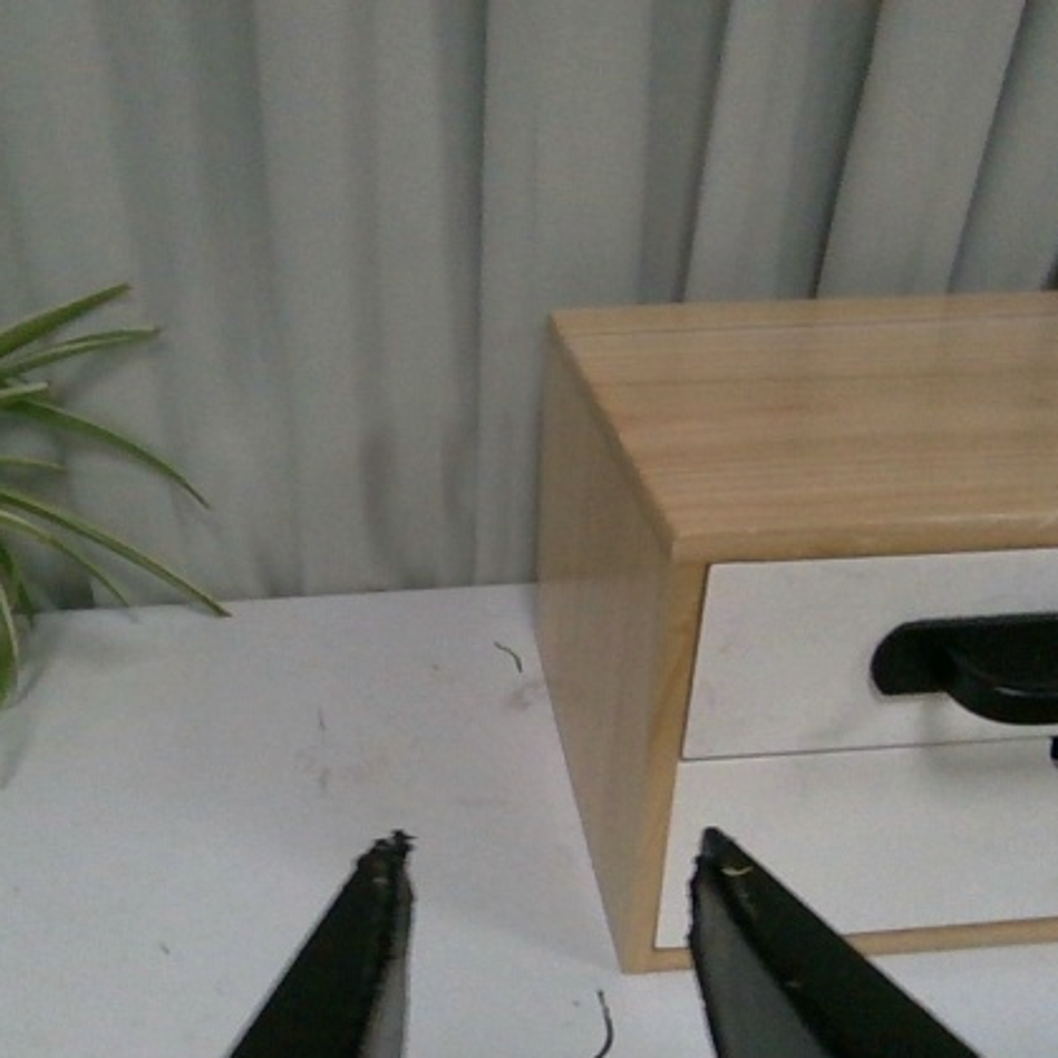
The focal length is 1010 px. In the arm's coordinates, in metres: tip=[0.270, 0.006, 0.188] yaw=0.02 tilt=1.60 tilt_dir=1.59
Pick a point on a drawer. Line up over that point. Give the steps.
Drawer: pixel (792, 631)
Going straight down, the gripper lands: below the picture
Offset right in the picture ≈ 0.112 m
Offset up in the picture ≈ 0.204 m
Picture right, in the arm's axes = (cos(yaw), sin(yaw)) = (cos(0.02), sin(0.02)) = (1.000, 0.020)
Picture up, in the arm's axes = (-sin(yaw), cos(yaw)) = (-0.020, 1.000)
Move = offset right × picture right + offset up × picture up = 0.112 × (1.000, 0.020) + 0.204 × (-0.020, 1.000) = (0.108, 0.206) m
Goal = tip + move = (0.270, 0.006) + (0.108, 0.206) = (0.378, 0.212) m
Length of the move = √(0.108² + 0.206²) = 0.233 m
Lined up to begin with (within 0.02 m)? 0.233 ≥ 0.02, so no
